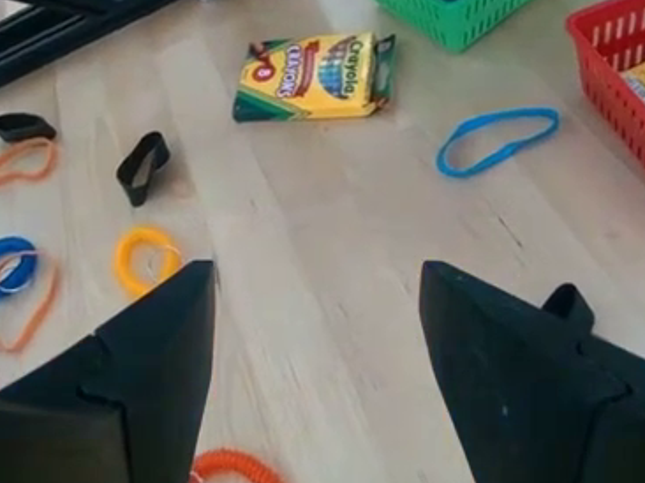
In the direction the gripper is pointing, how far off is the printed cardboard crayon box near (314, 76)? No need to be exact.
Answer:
about 32 cm
